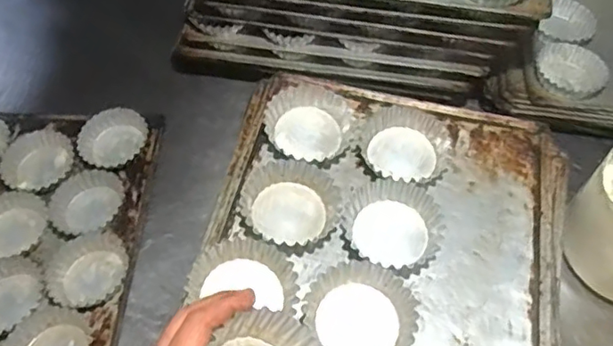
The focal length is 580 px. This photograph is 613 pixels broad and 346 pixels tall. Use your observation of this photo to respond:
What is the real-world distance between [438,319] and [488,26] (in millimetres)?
424

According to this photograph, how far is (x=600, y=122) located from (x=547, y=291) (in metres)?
0.41

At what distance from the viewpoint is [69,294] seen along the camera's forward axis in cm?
71.1

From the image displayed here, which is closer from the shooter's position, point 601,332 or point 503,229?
point 503,229

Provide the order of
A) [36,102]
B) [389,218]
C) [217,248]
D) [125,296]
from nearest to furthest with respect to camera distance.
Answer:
[217,248], [389,218], [125,296], [36,102]

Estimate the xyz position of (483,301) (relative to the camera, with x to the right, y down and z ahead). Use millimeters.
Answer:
(170, 124, 554)

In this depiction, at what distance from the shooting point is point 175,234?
775 mm

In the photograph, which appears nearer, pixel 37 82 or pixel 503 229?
pixel 503 229

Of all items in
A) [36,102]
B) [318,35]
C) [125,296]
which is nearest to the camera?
[125,296]

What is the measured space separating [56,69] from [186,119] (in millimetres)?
262

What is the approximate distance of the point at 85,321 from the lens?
2.265ft

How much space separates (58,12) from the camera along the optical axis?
1.02 m

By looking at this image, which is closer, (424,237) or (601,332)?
(424,237)

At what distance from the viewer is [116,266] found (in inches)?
29.08

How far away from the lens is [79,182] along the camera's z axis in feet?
2.62

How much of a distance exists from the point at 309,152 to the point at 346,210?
0.09 meters

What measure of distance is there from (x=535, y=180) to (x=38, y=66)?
78.9cm

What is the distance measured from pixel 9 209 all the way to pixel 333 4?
1.719ft

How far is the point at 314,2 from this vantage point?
776 mm

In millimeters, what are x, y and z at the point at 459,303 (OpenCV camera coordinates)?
(147, 125, 553)

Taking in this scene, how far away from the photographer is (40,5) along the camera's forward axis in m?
1.03

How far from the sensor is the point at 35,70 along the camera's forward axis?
0.95m

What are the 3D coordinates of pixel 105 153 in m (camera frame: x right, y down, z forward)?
(-0.295, -0.028, 0.846)
